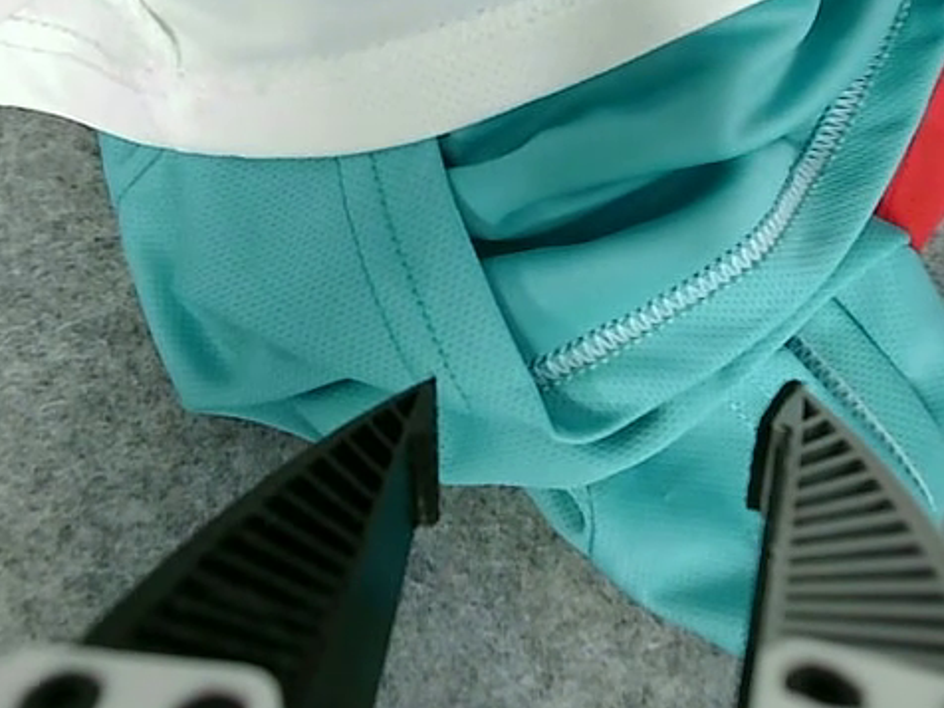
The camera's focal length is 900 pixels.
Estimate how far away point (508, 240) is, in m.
0.15
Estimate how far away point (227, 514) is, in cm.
9.9
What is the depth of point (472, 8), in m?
0.14
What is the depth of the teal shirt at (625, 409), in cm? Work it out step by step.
Real size ≈ 10.2 cm
Opposite edges: (545, 100), (682, 626)
Size in pixels = √((682 - 545)² + (626 - 100)²) = 544 px
Depth = focal length · real size / size in pixels = 900 · 10.2 / 544 = 16.9 cm
